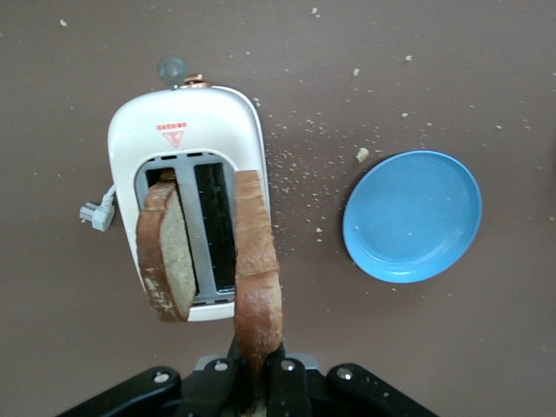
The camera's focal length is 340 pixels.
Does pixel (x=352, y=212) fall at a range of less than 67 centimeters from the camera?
yes

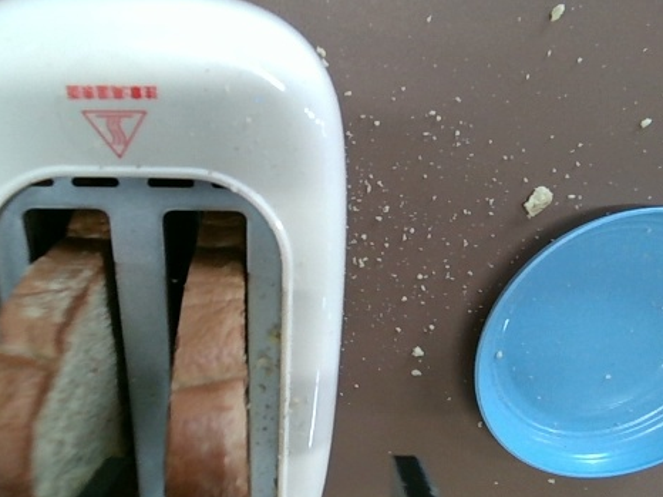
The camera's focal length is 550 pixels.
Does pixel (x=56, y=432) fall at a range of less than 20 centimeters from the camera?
yes

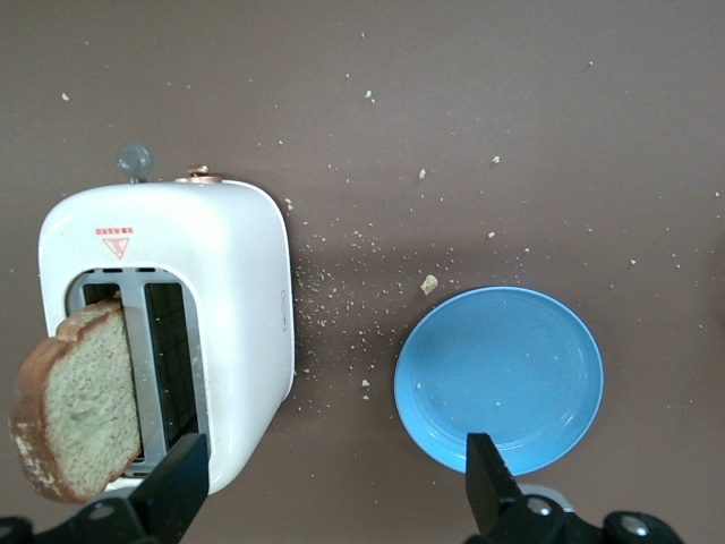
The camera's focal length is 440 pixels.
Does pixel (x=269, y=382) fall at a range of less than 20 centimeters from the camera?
no

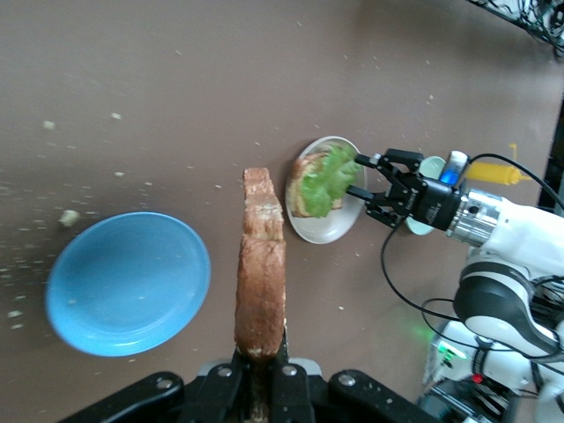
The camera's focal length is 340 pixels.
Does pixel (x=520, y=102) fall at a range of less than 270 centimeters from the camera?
yes

